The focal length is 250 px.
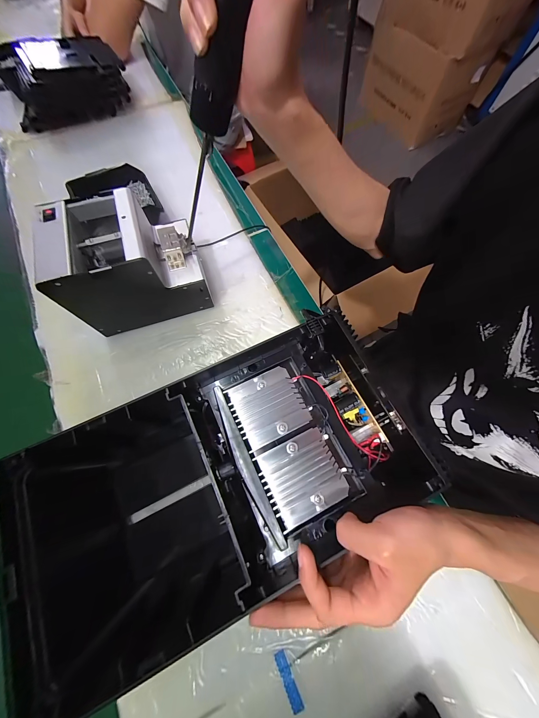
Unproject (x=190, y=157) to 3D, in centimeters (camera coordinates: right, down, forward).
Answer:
(-17.7, -45.7, 54.5)

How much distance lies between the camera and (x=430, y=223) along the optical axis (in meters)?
0.257

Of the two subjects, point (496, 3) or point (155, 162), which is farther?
point (496, 3)

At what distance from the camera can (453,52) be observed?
1189 millimetres

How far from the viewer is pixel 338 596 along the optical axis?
179 mm

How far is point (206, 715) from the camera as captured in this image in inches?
10.45

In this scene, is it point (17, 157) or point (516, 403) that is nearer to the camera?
point (516, 403)

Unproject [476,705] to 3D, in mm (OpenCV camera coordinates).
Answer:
(216, 360, 271)

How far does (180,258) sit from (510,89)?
2.012 metres

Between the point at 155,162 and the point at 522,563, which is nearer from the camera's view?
the point at 522,563

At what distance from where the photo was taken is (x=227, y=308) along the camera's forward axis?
424 millimetres

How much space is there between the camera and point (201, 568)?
29.4cm

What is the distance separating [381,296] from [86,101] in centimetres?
89.2

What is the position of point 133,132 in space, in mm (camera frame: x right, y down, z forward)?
(-326, -545, 576)

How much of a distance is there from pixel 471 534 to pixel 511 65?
7.921 feet

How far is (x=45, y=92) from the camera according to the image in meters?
0.497

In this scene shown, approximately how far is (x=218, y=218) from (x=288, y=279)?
0.186m

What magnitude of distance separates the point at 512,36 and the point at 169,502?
2.480 m

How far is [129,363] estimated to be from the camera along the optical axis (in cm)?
38.9

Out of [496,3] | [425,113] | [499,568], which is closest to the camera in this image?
[499,568]

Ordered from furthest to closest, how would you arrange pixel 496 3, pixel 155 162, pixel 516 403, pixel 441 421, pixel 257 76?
pixel 496 3
pixel 155 162
pixel 441 421
pixel 516 403
pixel 257 76

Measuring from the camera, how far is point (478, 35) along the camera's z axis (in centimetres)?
113.2

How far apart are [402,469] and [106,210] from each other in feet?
1.706
